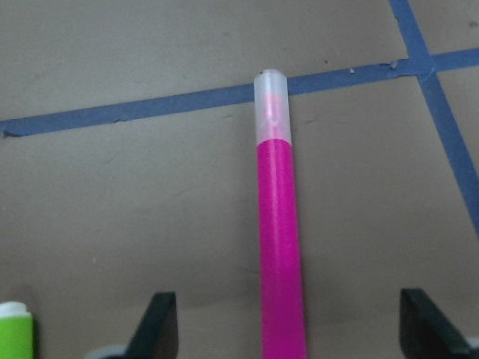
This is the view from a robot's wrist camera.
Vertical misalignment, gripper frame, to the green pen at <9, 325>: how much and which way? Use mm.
down 6 mm

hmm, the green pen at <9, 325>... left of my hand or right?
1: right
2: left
2

